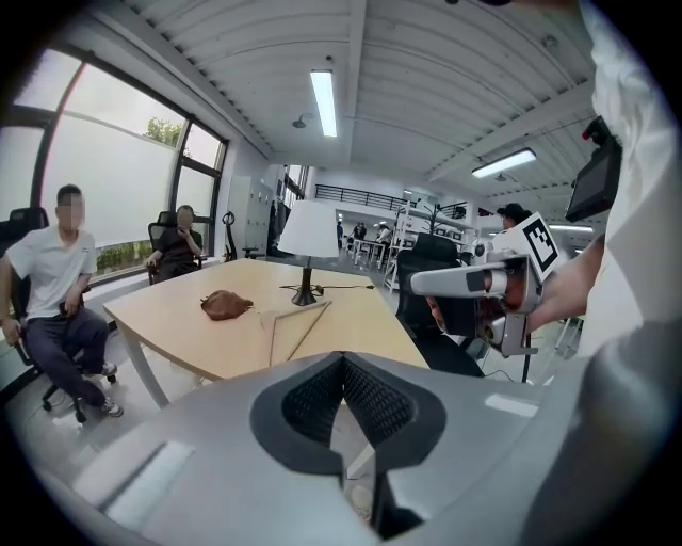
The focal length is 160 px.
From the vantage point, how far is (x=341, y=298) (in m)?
0.711

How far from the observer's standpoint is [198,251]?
1.423 meters

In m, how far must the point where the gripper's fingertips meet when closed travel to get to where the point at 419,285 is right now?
0.096

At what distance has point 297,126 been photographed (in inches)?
67.05

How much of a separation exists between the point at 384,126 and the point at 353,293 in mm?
2704

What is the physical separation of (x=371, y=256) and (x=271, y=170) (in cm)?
355.4

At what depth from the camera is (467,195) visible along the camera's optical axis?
10.388 ft

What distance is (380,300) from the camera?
0.755 metres

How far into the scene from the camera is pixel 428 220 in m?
3.055

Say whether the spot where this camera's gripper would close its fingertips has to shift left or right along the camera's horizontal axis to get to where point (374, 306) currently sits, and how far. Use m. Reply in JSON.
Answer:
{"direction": "right", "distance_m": 0.141}

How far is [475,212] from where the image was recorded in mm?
3252

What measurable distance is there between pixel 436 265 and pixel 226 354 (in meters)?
1.204

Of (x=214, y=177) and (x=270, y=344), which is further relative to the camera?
(x=214, y=177)

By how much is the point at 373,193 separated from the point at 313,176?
1.814 m

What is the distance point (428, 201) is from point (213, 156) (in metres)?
5.775

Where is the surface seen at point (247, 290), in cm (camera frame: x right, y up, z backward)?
(-38.1, -7.5, -61.1)

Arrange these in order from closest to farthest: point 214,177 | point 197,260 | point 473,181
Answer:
point 197,260
point 214,177
point 473,181

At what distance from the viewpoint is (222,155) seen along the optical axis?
2.086 m

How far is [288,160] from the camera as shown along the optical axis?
127.36 inches

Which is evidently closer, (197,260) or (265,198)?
(197,260)

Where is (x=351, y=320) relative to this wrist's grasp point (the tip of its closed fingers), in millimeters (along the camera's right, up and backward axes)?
(31, -107, -412)

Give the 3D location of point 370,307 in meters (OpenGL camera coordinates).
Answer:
(0.128, -0.146, -0.651)

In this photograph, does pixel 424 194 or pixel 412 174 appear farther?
pixel 424 194

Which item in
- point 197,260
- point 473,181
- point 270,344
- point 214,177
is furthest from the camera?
point 473,181

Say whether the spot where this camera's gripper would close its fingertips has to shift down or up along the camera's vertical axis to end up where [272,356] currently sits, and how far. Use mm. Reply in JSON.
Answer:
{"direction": "down", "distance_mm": 127}

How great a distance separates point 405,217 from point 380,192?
1.702 meters

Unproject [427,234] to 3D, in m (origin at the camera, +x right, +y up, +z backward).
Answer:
(0.614, 0.268, -1.018)
